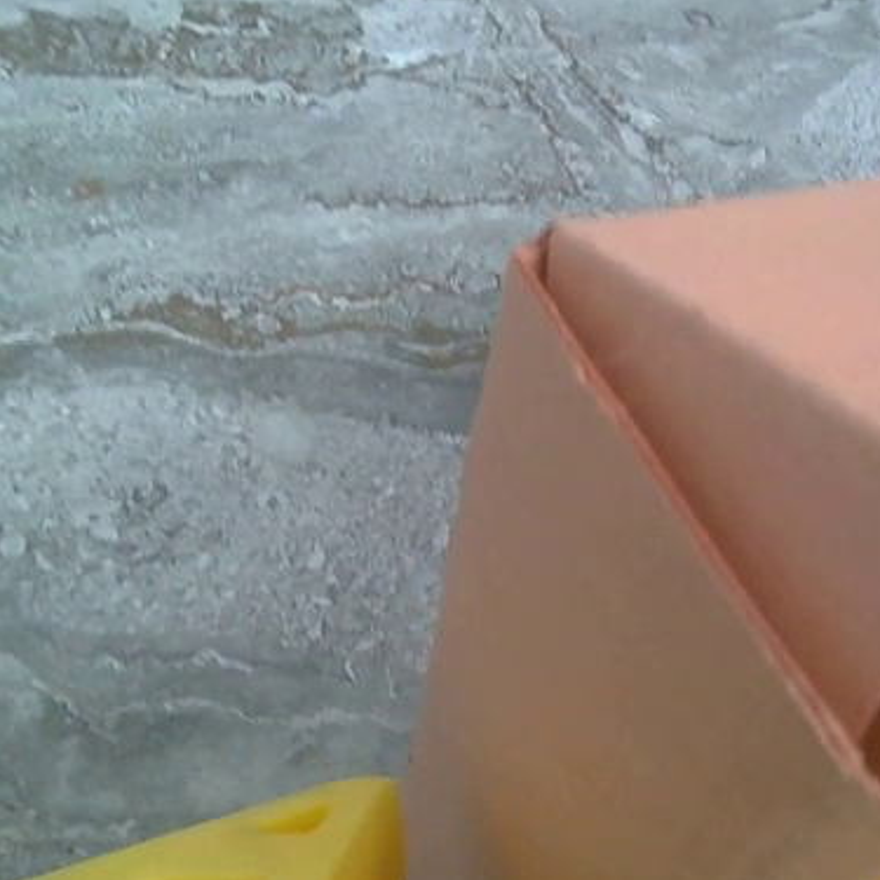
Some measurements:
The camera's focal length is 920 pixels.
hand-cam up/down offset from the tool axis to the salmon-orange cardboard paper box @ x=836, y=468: 5.2 centimetres up
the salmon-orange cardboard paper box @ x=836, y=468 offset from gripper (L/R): 1.2 centimetres to the right
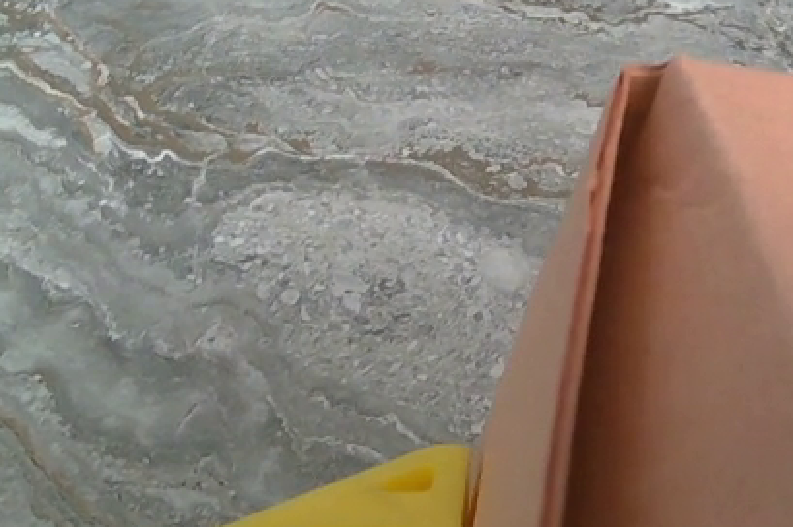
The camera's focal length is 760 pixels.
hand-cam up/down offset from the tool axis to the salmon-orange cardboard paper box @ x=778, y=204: 5.3 centimetres up
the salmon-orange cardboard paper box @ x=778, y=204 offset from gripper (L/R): 1.7 centimetres to the right
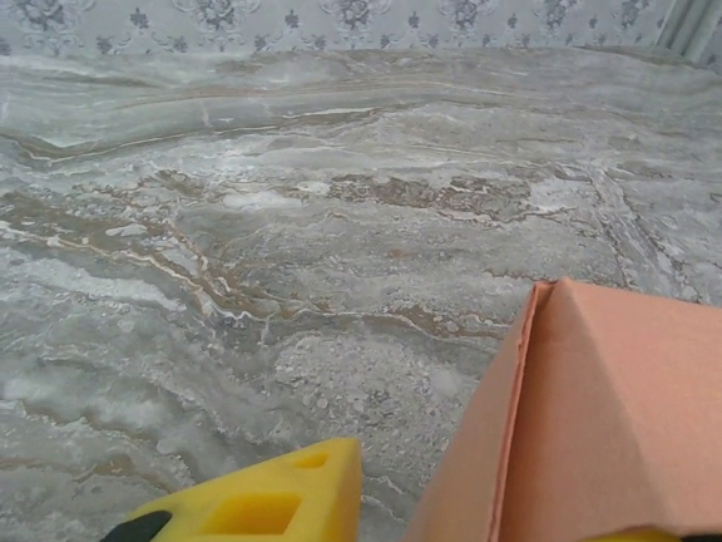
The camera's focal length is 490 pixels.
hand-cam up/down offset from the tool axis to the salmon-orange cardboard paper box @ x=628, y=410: 3.4 centimetres up
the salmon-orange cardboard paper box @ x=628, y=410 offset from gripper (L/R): 2.4 centimetres to the right
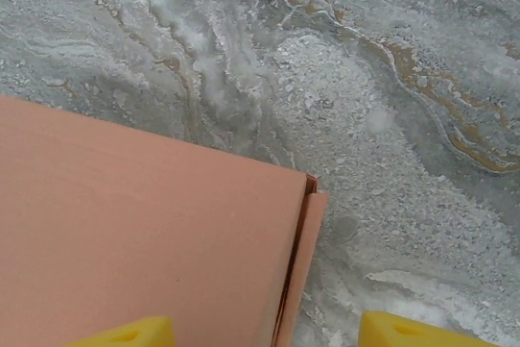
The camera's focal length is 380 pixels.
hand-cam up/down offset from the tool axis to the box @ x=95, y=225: 1.1 centimetres up
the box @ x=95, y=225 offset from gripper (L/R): 5.4 centimetres to the left
